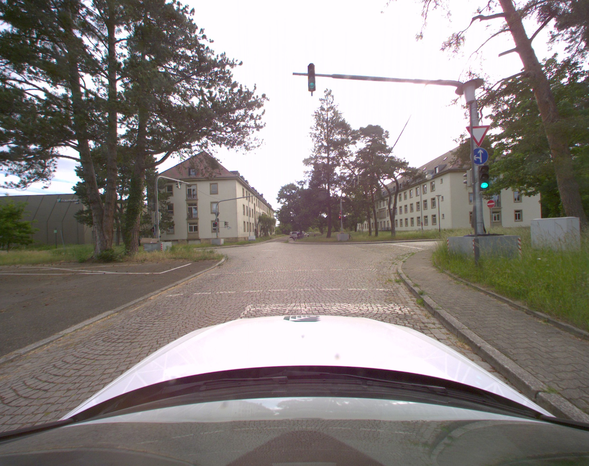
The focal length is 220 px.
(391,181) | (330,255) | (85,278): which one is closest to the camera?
(85,278)

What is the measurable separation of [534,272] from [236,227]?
3997 cm

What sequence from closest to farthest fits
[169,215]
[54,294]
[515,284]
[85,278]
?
[515,284] → [54,294] → [85,278] → [169,215]

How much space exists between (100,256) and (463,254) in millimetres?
18080

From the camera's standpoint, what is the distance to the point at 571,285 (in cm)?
329

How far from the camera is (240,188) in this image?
43391mm

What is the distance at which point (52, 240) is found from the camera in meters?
40.8

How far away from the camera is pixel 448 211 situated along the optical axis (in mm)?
42048

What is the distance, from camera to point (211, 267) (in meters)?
10.5

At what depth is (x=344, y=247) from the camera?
20.4 meters

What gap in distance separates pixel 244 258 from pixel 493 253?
12.2 metres

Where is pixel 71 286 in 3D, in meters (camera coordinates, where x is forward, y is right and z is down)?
(6.85, -7.06, 1.68)

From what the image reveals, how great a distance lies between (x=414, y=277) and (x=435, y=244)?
320cm

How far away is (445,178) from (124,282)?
50.4 m

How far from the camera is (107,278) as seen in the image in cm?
812

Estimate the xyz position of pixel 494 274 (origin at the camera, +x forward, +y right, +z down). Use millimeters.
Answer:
(5225, 4640, 995)

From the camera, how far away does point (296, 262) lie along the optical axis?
35.2ft

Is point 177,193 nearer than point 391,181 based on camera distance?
No

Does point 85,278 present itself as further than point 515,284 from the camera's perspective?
Yes

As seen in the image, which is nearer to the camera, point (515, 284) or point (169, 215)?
point (515, 284)

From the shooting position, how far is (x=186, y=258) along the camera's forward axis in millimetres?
13197

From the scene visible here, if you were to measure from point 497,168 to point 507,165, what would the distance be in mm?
710

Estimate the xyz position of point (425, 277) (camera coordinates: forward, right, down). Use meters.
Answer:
(6.58, 3.79, 1.35)
